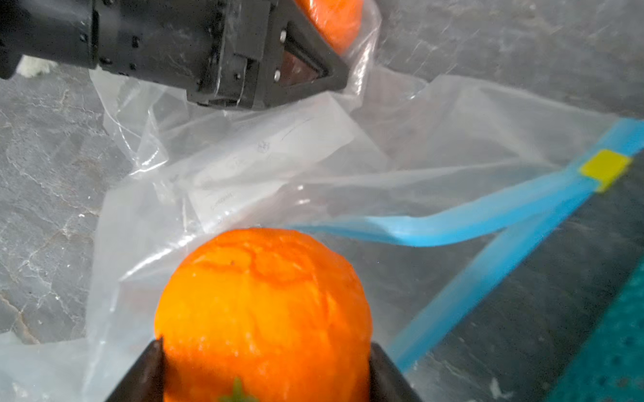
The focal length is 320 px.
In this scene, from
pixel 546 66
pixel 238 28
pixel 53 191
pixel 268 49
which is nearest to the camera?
pixel 238 28

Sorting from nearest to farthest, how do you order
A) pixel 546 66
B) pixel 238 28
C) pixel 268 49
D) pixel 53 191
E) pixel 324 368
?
1. pixel 324 368
2. pixel 238 28
3. pixel 268 49
4. pixel 53 191
5. pixel 546 66

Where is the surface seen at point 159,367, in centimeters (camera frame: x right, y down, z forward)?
(-4.0, 3.8, 7.7)

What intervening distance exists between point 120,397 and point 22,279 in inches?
9.43

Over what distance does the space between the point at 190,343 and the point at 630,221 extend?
272 millimetres

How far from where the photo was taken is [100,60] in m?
0.141

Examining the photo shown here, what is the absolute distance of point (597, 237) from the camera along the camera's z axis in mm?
233

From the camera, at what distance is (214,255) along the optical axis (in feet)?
0.287

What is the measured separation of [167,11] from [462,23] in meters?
0.234

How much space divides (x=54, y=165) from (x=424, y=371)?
0.310m

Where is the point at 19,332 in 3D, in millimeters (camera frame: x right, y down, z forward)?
(-218, 89, 211)

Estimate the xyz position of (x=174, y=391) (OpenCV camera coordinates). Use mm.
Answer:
(-36, 43, 77)

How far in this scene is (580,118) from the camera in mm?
253

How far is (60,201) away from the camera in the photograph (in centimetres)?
23.5

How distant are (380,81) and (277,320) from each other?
223 mm

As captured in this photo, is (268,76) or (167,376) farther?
(268,76)

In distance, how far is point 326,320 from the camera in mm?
81

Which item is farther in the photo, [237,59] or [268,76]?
[268,76]

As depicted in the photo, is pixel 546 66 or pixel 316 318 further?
pixel 546 66

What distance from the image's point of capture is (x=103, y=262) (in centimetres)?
22.0

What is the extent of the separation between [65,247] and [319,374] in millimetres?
247

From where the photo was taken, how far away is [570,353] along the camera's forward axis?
0.712 feet

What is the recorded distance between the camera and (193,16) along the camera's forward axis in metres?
0.149
